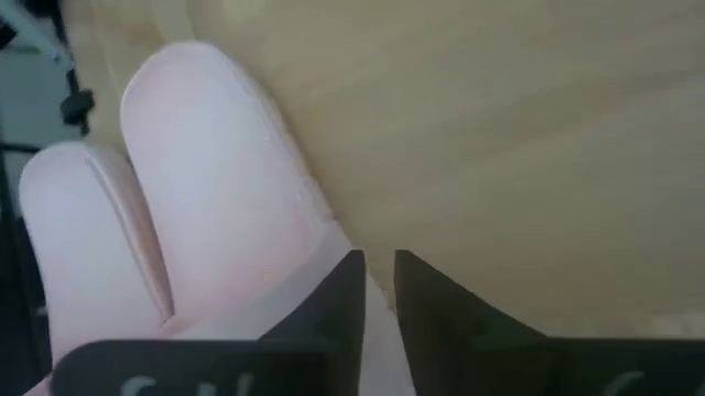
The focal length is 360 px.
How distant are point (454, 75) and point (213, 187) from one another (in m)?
0.120

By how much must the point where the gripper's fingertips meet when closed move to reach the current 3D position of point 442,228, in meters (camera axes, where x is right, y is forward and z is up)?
(0.032, 0.051, 0.006)

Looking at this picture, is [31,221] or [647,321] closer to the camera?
[647,321]

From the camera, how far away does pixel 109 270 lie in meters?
0.190

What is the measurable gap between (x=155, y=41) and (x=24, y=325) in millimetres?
346

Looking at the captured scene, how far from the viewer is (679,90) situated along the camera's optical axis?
0.433 feet

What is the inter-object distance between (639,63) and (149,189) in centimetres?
22.1

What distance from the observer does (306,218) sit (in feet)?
0.471

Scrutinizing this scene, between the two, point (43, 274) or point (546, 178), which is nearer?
point (546, 178)

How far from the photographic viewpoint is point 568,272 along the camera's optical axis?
142 mm

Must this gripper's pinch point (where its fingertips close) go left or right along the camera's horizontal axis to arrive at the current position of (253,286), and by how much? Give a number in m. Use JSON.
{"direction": "left", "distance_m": 0.050}

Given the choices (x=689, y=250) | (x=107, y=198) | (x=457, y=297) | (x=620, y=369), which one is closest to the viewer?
(x=620, y=369)

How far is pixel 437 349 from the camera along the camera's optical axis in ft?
0.234

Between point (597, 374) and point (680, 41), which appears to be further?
point (680, 41)

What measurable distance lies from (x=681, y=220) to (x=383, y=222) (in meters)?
0.113

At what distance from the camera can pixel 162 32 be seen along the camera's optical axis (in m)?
0.420

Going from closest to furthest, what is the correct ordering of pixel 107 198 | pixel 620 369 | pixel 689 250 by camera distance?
pixel 620 369
pixel 689 250
pixel 107 198

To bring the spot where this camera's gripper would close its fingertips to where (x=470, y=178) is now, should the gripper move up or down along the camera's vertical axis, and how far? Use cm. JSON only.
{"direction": "up", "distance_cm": 2.8}

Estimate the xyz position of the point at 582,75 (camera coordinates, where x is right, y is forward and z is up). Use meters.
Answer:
(0.095, 0.144, 0.051)

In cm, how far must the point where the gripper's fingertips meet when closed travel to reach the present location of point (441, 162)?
7.1

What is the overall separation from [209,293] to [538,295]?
5.52 inches

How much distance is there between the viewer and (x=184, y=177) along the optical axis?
0.166 metres

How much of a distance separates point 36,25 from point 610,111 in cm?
62.2

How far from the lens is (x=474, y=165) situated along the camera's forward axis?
0.156 m

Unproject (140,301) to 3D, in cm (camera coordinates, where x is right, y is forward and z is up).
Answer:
(-10.7, 18.3, -5.3)

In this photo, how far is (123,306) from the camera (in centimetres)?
18.5

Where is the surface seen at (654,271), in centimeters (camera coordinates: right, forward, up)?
(11.5, 13.2, -2.6)
